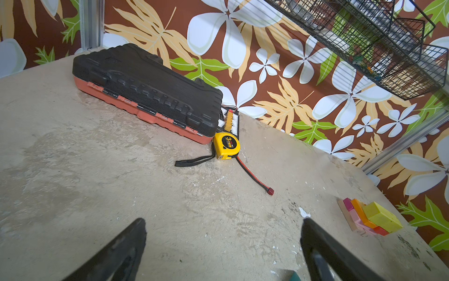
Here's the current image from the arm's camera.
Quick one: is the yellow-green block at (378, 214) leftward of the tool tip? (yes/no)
No.
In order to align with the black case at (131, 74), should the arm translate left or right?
Left.
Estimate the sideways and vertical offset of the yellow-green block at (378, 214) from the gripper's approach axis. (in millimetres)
Right by 334 mm, down by 199 mm.
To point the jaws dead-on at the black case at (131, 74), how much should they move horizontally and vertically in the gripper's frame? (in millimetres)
Left by 168 mm, up by 55 mm.
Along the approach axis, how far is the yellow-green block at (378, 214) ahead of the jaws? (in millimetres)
168 mm.
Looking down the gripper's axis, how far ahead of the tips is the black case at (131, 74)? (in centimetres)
25.4 cm.
